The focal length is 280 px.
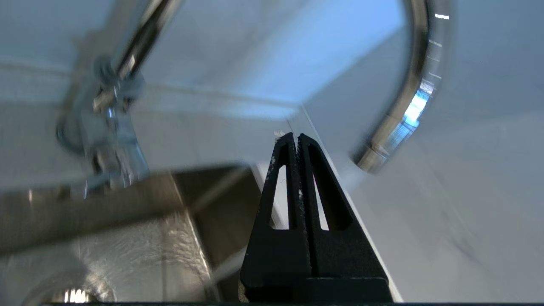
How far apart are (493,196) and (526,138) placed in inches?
3.34

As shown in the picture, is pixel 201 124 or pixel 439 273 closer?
pixel 439 273

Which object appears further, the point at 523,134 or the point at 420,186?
the point at 420,186

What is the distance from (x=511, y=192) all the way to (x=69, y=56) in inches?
22.20

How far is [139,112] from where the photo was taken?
0.435 metres

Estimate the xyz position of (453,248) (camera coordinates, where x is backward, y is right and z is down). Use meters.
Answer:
(-0.404, 0.270, 0.133)

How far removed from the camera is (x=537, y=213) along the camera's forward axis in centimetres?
35.1

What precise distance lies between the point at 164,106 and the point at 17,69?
19.1 centimetres

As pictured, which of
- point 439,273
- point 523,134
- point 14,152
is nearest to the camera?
point 14,152

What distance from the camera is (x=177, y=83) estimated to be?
1.396 ft

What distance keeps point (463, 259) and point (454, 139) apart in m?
0.175

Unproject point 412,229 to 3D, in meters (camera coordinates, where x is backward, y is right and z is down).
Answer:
(-0.432, 0.222, 0.111)

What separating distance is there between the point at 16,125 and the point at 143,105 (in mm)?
160

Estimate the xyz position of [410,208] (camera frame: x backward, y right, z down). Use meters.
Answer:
(-0.429, 0.218, 0.078)

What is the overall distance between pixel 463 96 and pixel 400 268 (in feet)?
0.920

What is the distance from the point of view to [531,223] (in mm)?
355

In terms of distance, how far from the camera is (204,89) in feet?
1.524

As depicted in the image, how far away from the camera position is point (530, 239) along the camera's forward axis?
357 millimetres

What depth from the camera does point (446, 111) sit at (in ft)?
1.292

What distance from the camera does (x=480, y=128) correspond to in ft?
1.224

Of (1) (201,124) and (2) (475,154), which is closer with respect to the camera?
(2) (475,154)

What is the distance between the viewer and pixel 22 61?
0.929 feet

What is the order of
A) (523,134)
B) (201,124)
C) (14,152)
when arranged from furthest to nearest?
(201,124) > (523,134) > (14,152)
